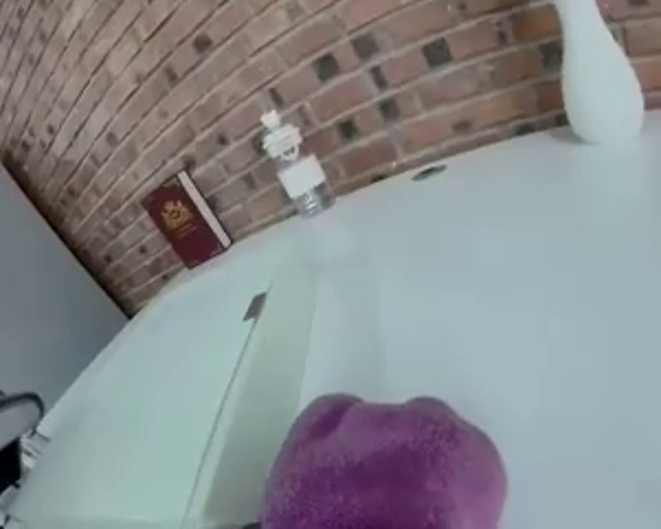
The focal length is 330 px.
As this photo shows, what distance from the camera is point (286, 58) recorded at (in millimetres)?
611

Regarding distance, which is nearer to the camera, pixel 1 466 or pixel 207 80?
pixel 1 466

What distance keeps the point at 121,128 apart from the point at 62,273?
1.777 feet

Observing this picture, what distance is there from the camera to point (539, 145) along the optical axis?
470 mm

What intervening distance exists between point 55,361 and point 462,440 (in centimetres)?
117.2

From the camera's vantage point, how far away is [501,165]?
0.46 m

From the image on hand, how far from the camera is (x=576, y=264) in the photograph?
0.730ft

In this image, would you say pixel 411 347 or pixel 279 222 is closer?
pixel 411 347

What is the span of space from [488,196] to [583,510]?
1.158 feet

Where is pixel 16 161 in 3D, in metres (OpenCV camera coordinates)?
(-1.061, -0.445, 0.904)

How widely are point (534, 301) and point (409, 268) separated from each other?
0.13m

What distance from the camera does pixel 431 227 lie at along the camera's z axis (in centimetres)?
38.5

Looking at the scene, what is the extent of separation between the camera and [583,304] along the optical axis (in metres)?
0.19

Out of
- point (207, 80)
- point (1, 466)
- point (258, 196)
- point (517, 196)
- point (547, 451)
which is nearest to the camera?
point (547, 451)

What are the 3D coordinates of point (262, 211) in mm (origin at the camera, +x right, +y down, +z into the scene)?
(-158, -128, 797)

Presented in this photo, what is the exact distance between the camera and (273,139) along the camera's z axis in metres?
0.62

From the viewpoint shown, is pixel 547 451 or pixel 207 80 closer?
pixel 547 451

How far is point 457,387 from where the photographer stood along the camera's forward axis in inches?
7.02

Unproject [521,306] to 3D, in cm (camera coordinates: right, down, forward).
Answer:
(12.9, 2.2, 21.2)

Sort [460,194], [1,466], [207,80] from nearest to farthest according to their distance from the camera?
[1,466]
[460,194]
[207,80]

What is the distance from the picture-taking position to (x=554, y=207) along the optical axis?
304 mm

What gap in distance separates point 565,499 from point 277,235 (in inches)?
25.21

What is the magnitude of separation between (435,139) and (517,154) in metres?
0.17
